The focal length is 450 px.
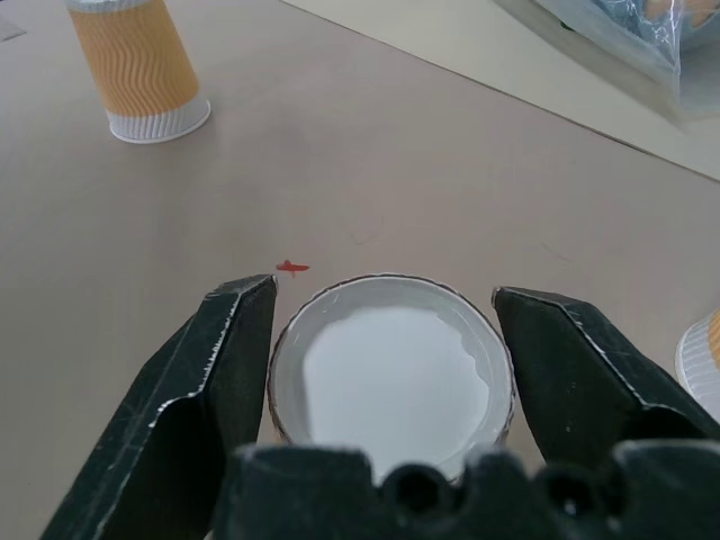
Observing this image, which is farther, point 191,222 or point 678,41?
point 678,41

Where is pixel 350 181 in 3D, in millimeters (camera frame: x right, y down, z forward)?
(-3, -53, 275)

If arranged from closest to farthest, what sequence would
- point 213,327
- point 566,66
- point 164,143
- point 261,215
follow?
point 213,327
point 261,215
point 164,143
point 566,66

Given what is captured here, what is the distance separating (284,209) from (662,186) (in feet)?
0.75

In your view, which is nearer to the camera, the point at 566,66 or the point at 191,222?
the point at 191,222

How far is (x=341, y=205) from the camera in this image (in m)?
0.26

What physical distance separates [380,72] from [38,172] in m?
0.26

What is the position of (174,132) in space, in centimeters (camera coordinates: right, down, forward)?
(-12.2, -9.2, 30.0)

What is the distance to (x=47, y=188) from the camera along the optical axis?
0.27m

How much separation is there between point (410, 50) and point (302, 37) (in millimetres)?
105

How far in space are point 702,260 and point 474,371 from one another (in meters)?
0.21

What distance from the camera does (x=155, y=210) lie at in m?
0.26

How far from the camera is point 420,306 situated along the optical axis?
101mm

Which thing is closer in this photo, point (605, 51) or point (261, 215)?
point (261, 215)

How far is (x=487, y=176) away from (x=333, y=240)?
0.11m

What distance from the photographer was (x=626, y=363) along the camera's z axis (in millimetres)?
64

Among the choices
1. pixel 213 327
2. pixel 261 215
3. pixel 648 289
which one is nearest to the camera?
pixel 213 327

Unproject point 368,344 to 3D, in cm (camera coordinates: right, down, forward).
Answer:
(0.3, 1.7, 9.7)

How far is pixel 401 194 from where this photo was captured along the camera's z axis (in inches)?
10.50

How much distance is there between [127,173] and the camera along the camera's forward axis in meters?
0.28

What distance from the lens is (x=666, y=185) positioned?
269 millimetres

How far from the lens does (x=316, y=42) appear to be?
413 millimetres

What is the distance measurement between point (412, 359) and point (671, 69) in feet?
1.13
